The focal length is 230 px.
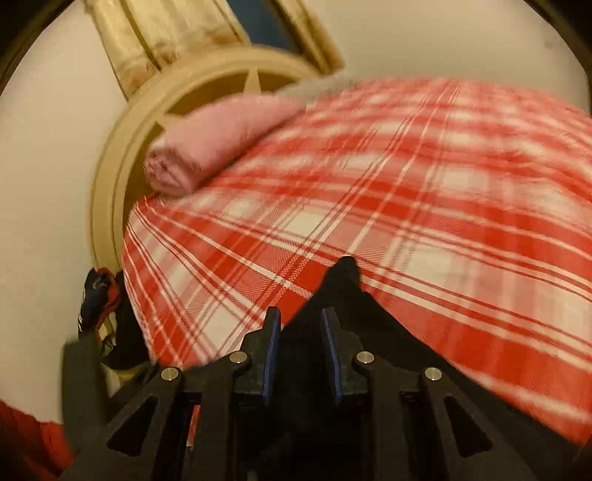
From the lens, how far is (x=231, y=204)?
44.4 centimetres

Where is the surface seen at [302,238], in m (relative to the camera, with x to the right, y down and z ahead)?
(0.005, -0.020, 0.286)

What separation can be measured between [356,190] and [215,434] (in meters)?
0.322

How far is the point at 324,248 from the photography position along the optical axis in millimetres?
260

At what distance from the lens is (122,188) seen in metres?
0.781

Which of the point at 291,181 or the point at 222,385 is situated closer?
the point at 222,385

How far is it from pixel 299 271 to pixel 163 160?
25.07 inches

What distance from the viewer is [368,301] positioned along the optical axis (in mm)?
175

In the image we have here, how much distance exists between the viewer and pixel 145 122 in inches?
29.55

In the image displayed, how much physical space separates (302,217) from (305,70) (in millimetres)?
1576

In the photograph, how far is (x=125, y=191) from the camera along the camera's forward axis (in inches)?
31.37

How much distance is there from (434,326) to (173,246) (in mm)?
479

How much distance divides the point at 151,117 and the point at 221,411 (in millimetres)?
1193

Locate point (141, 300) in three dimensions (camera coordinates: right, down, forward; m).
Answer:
(-0.339, 0.099, 0.403)

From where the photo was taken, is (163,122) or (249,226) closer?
(249,226)

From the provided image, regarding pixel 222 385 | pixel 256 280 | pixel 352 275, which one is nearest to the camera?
pixel 222 385

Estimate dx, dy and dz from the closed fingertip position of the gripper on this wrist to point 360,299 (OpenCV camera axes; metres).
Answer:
(0.049, 0.000, 0.049)

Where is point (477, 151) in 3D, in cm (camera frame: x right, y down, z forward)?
(31.7, -18.2, 27.9)

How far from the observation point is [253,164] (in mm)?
573

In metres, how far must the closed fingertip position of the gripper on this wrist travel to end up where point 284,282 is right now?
0.122

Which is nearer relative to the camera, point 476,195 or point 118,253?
point 476,195

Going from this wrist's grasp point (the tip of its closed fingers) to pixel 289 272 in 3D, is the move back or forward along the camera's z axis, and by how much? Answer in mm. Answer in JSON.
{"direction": "forward", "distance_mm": 127}

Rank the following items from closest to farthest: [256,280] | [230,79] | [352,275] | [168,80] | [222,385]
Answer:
1. [222,385]
2. [352,275]
3. [256,280]
4. [168,80]
5. [230,79]

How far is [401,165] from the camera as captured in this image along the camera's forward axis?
0.324 m

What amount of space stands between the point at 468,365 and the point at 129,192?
120.1 cm

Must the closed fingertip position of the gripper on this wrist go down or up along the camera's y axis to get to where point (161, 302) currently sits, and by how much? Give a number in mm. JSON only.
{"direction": "down", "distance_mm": 49}

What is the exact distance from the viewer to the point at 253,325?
228 millimetres
